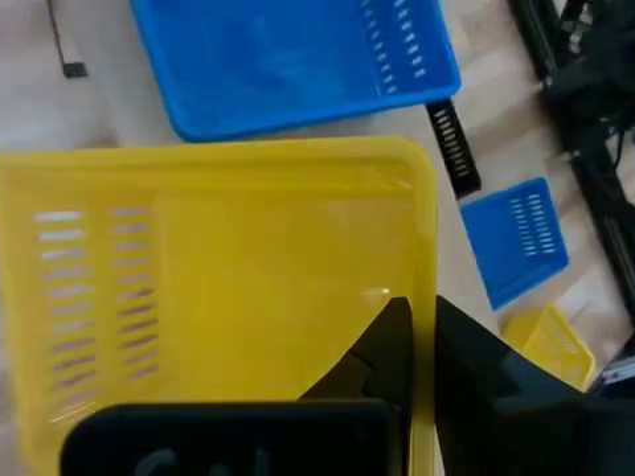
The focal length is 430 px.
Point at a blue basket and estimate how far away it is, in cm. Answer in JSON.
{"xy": [269, 65], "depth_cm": 27.2}
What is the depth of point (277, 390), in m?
0.16
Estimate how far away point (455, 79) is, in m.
0.24
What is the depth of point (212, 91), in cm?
25.2
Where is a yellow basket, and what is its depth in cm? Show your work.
Location: (539, 335)
Edges: (516, 316), (593, 367)
Span in the image = sqrt((593 - 516)**2 + (367 - 316)**2) = 92 px
True span ~ 11.4 cm
Distance from the camera = focal length * true span / span in the image = 430 * 11.4 / 92 = 53.3 cm
